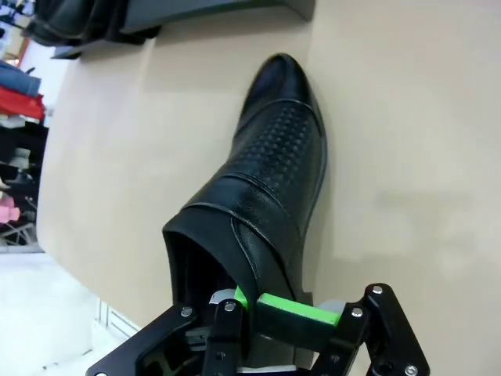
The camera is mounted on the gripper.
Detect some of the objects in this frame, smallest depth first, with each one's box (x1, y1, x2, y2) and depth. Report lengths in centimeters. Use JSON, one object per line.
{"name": "red cloth", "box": [0, 87, 44, 120], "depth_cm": 91.2}
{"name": "pink cloth", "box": [0, 193, 20, 223], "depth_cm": 101.2}

